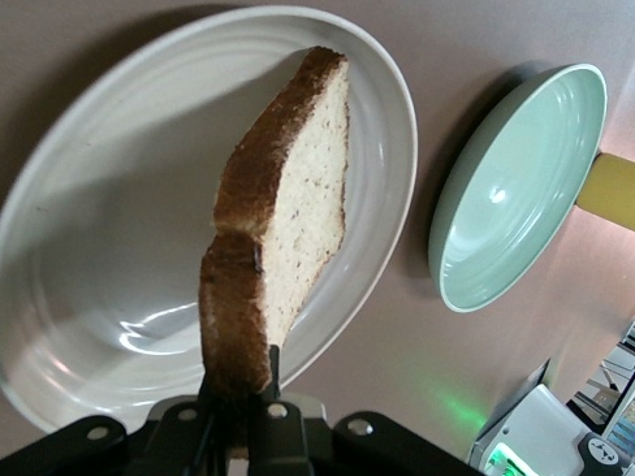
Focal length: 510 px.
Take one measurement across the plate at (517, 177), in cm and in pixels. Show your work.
Real span ≈ 18.9 cm
Edges: (443, 298), (587, 64)
Span in the image = sqrt((587 - 443)^2 + (298 - 64)^2) = 275 px
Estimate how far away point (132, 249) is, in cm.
19.5
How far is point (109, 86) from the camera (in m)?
0.144
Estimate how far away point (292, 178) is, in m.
0.148
